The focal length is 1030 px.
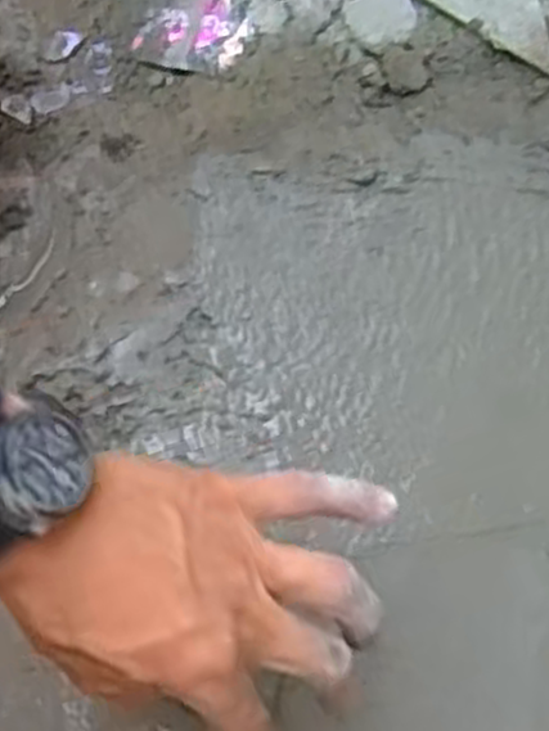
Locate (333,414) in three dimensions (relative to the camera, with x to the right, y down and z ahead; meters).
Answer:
(0.031, 0.025, 0.546)

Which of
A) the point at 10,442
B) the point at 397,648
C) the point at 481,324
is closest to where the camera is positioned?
the point at 10,442

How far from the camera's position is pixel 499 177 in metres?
0.592

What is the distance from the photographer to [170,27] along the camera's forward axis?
2.035 ft

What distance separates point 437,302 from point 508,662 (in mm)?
187

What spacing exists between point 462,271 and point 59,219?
23.2cm

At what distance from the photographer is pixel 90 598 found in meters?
0.365

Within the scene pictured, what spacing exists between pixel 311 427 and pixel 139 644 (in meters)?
0.200

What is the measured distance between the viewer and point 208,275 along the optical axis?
56.5 cm

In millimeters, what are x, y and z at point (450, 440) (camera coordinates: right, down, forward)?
(91, 38, 547)

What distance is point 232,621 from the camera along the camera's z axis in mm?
380

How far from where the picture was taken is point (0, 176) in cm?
59.7

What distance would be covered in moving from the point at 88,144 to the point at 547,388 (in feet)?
0.975

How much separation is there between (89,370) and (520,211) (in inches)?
10.10

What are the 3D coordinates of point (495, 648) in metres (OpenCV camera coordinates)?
(0.107, 0.137, 0.519)

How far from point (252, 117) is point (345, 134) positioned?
5.5 centimetres

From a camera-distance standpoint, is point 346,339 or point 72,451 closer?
point 72,451

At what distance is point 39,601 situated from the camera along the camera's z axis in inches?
14.29

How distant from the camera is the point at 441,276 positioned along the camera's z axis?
57.3 centimetres

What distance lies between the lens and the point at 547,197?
1.941ft

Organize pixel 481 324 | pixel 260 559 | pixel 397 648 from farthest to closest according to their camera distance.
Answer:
pixel 481 324 > pixel 397 648 > pixel 260 559

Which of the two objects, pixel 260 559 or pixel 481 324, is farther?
pixel 481 324

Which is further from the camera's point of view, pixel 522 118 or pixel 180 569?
pixel 522 118
